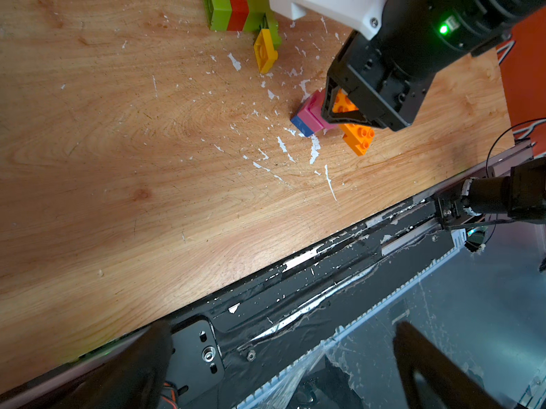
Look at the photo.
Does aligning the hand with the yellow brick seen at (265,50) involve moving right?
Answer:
No
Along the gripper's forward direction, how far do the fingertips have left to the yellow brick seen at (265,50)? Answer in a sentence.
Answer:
The forward distance from the fingertips along the gripper's axis to the yellow brick seen at (265,50) is 24.2cm.
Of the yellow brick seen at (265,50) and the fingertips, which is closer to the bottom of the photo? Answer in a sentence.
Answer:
The fingertips are nearer the bottom of the photo than the yellow brick seen at (265,50).
